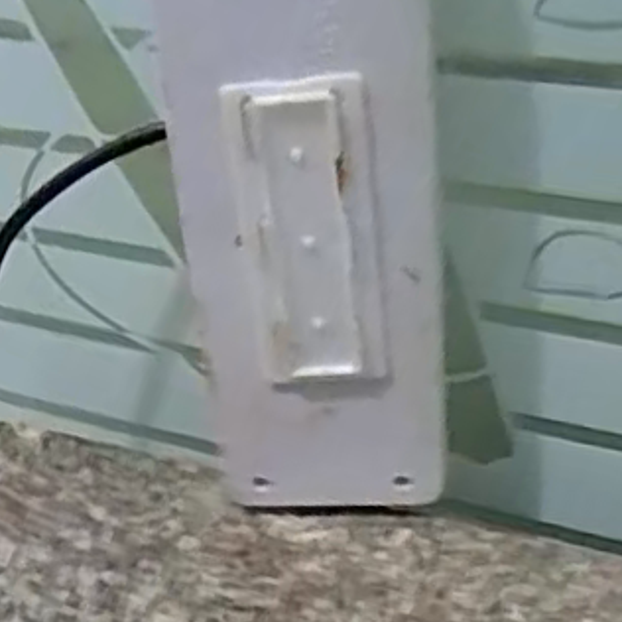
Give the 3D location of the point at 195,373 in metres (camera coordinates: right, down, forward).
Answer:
(-0.046, 0.025, 0.446)

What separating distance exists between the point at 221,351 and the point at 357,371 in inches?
1.71

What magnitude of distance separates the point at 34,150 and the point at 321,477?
0.532 ft

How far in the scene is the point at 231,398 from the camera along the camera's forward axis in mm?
362

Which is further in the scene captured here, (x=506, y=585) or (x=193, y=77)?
(x=506, y=585)

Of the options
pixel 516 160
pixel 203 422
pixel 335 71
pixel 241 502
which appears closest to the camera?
pixel 335 71

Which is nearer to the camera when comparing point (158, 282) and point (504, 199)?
point (504, 199)

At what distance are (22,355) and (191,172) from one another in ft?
0.617

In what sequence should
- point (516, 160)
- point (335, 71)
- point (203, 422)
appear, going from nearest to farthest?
point (335, 71) < point (516, 160) < point (203, 422)

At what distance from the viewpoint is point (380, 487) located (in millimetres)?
384

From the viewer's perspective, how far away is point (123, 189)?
406 mm

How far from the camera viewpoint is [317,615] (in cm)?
35.4

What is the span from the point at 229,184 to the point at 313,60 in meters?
0.044

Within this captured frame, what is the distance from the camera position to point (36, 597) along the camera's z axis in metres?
0.365

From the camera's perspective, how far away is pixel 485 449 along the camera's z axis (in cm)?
41.0

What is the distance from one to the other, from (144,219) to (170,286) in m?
0.030

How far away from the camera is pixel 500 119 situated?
34.1 centimetres

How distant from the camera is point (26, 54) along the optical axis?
0.393 metres

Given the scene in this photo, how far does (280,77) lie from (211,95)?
0.021 meters

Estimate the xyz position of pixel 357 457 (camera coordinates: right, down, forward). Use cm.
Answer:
(1.5, 4.9, 37.7)

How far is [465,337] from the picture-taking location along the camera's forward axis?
1.268ft

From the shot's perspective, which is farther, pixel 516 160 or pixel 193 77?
pixel 516 160

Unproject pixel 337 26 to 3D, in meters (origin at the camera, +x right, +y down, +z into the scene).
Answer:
(0.007, -0.077, 0.303)
